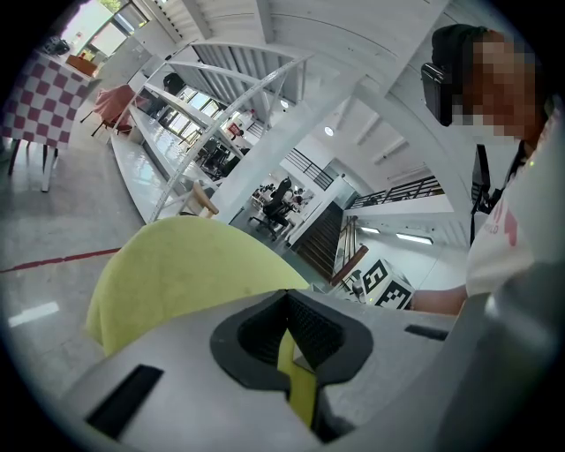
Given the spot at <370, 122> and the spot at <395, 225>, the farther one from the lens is the spot at <370, 122>.
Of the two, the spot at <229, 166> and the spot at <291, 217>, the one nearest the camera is the spot at <229, 166>.
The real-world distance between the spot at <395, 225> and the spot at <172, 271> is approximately 5.08 m.
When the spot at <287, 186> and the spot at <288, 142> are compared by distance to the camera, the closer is the spot at <288, 142>.
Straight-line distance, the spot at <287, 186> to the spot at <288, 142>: 1.43 m.
